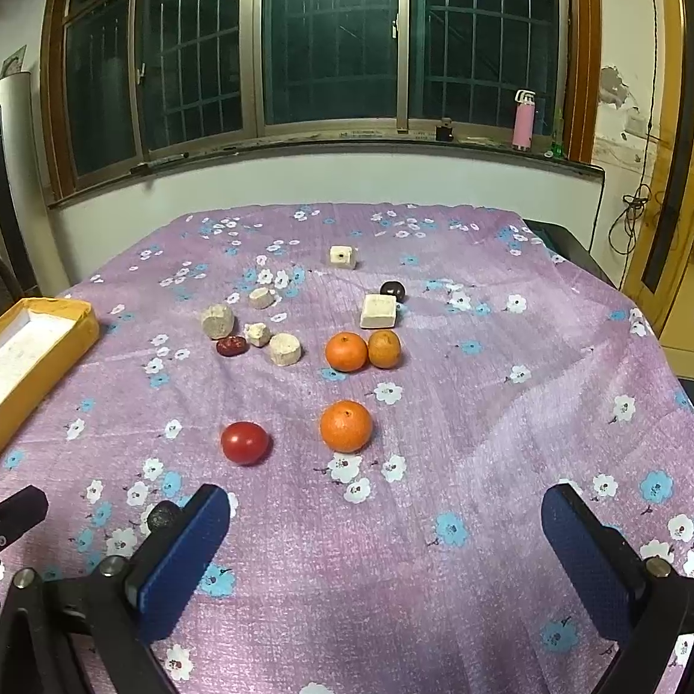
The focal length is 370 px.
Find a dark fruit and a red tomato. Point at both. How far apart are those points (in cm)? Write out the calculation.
Dark fruit: pixel (233, 346), depth: about 32.6 cm
Red tomato: pixel (246, 441), depth: about 23.1 cm
Gap across the image: about 8.9 cm
Depth gap = 32.6 - 23.1 = 9.5 cm
Total distance = sqrt(gap across the image^2 + depth gap^2) = sqrt(8.9^2 + 9.5^2) = 13.0 cm
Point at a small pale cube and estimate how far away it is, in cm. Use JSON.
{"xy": [376, 307], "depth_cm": 35.4}
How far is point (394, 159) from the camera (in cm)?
118.6
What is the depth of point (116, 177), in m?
1.236
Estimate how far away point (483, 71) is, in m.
1.063
